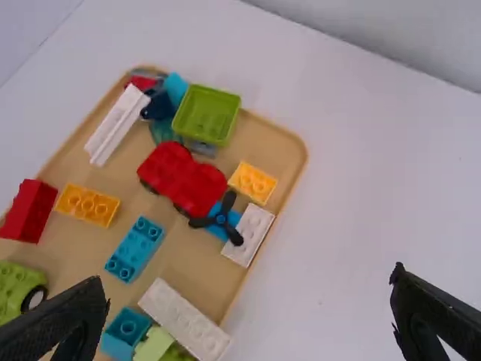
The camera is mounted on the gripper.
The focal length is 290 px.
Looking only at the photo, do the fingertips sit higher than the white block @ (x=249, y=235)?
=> No.
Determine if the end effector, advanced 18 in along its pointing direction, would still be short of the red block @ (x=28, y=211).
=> no
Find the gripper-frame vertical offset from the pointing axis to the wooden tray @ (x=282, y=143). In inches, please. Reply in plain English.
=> The gripper's vertical error to the wooden tray @ (x=282, y=143), expressed in its own frame, is 1.7 in down.
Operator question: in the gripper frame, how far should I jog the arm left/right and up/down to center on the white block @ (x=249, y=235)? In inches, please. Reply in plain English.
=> Aligning the claw with the white block @ (x=249, y=235) in the gripper's frame takes 0.1 in right and 4.6 in down.
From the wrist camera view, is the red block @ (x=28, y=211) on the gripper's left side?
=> yes
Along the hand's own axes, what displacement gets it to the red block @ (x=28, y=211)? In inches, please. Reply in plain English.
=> In the end effector's own frame, reaching the red block @ (x=28, y=211) takes a move of 9.0 in left, 3.4 in down and 7.4 in forward.
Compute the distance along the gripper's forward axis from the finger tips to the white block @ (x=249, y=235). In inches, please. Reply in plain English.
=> The fingertips would come level with the white block @ (x=249, y=235) after a forward move of 7.5 in.
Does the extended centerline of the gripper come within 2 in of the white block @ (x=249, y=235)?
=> no
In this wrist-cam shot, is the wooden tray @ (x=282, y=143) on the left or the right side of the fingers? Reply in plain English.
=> Measured against the claw, the wooden tray lies right.
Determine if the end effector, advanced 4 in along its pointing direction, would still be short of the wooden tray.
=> yes
